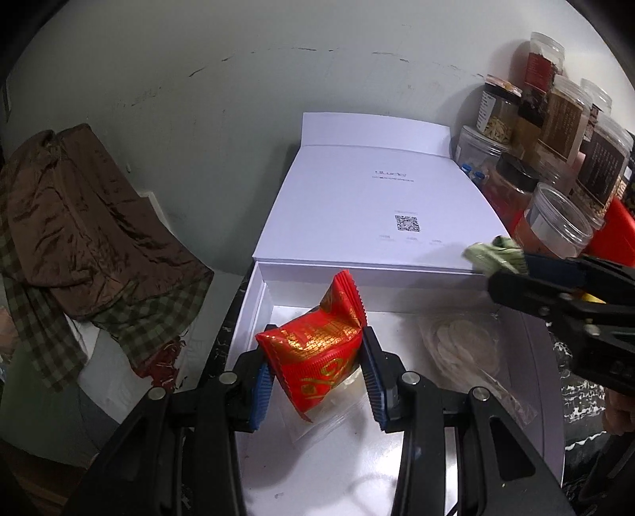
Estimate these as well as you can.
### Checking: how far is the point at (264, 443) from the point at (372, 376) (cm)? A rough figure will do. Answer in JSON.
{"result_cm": 11}

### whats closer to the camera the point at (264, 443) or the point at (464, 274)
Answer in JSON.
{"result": "point at (264, 443)"}

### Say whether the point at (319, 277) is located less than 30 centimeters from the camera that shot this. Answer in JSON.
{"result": true}

